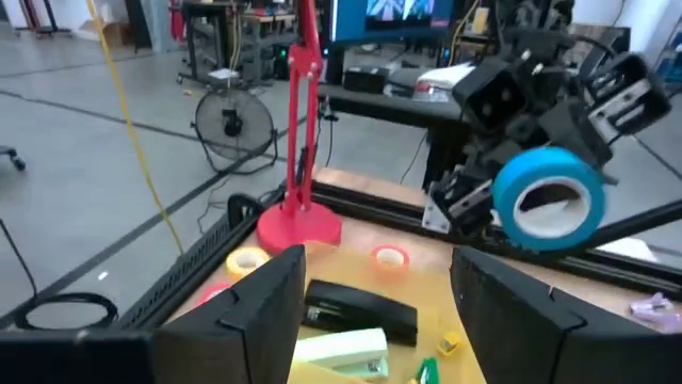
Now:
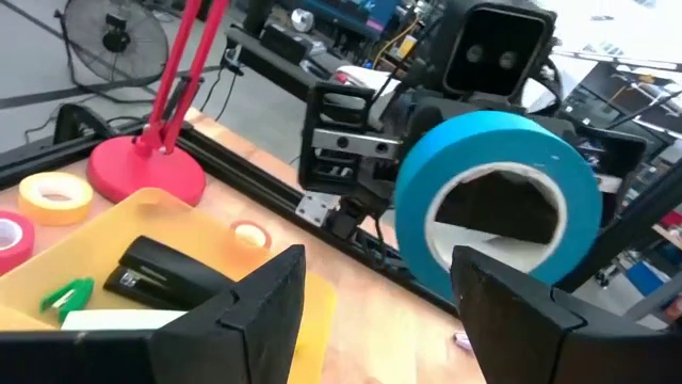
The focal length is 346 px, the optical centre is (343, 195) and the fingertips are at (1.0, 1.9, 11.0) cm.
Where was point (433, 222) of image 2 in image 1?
[519, 214]
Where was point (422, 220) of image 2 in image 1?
[512, 216]
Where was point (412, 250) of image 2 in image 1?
[514, 233]
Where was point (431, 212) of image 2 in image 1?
[515, 211]
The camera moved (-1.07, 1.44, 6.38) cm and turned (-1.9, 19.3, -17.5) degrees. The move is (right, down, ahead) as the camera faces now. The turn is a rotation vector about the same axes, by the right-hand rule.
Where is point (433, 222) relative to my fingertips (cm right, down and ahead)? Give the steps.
In image 1: (519, 214)
Lens distortion: small
With the camera's turn undone = (519, 214) rotated by (1.9, -19.3, 17.5) degrees = (380, 231)
Parallax in x = 380 − 433 = -53 px
Pixels from centre = 380 − 343 = 37 px
Depth = (focal length × move right − pixels from centre × move ahead) ÷ parallax = (346 × (-1.07) − 37 × 6.38) ÷ (-53) = (-370.22 − 236.06) ÷ (-53) = -606.28 ÷ (-53) = 11.4 cm
Right of the camera = (x − centre x) × depth ÷ focal length = (433 − 343) × 11.4 ÷ 346 = 3.0 cm
Down from the camera = (y − centre y) × depth ÷ focal length = (222 − 195) × 11.4 ÷ 346 = 0.9 cm
From the fingertips = (right, down, depth) − fingertips = (3.0, 0.9, 11.4) − (1.0, 1.9, 11.0) = (2.0, -1.0, 0.4) cm
Between the fingers? maybe
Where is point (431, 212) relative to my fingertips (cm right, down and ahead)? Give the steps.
In image 1: (515, 211)
Lens distortion: small
With the camera's turn undone = (515, 211) rotated by (1.9, -19.3, 17.5) degrees = (378, 228)
Parallax in x = 378 − 431 = -53 px
Pixels from centre = 378 − 343 = 35 px
Depth = (focal length × move right − pixels from centre × move ahead) ÷ parallax = (346 × (-1.07) − 35 × 6.38) ÷ (-53) = (-370.22 − 223.3) ÷ (-53) = -593.52 ÷ (-53) = 11.2 cm
Right of the camera = (x − centre x) × depth ÷ focal length = (431 − 343) × 11.2 ÷ 346 = 2.8 cm
Down from the camera = (y − centre y) × depth ÷ focal length = (212 − 195) × 11.2 ÷ 346 = 0.6 cm
From the fingertips = (right, down, depth) − fingertips = (2.8, 0.6, 11.2) − (1.0, 1.9, 11.0) = (1.8, -1.3, 0.2) cm
Between the fingers? maybe
